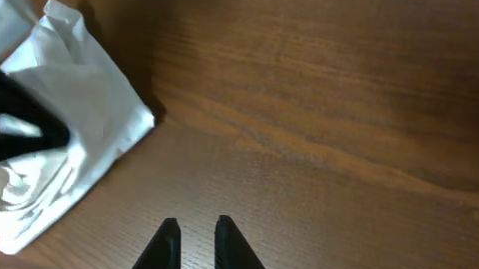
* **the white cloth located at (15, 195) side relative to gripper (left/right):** left
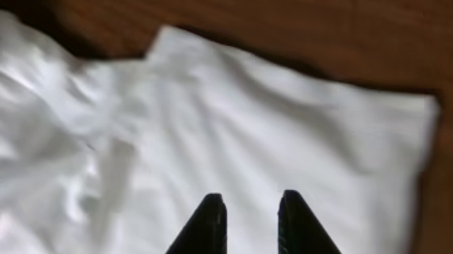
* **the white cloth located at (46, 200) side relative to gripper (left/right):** left
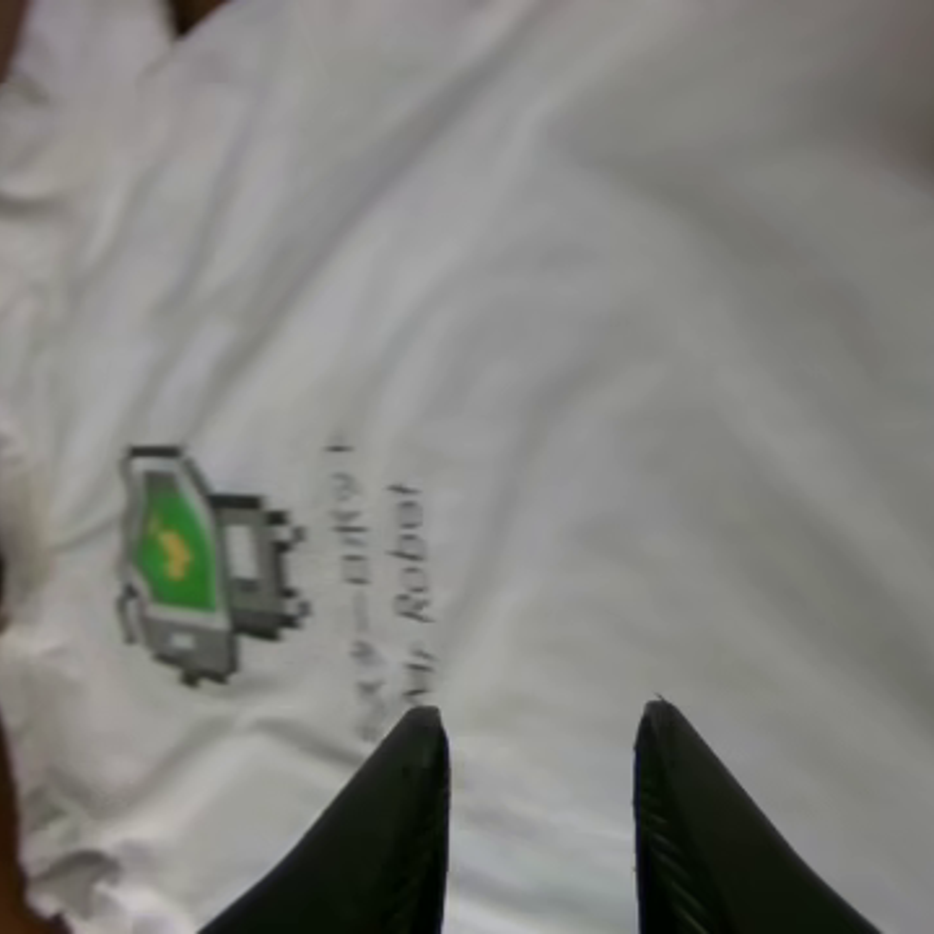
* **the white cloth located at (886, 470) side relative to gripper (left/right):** right
